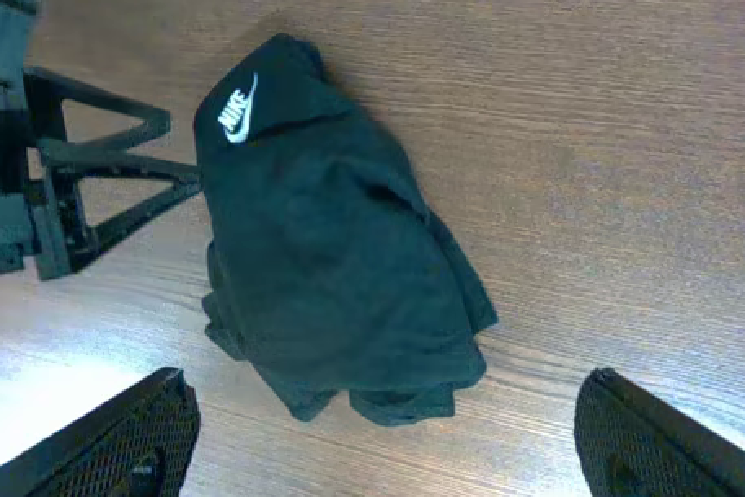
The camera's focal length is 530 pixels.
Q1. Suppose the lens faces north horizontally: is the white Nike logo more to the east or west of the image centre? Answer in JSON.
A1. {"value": "west"}

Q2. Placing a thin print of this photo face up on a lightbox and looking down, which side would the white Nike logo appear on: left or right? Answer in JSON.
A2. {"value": "left"}

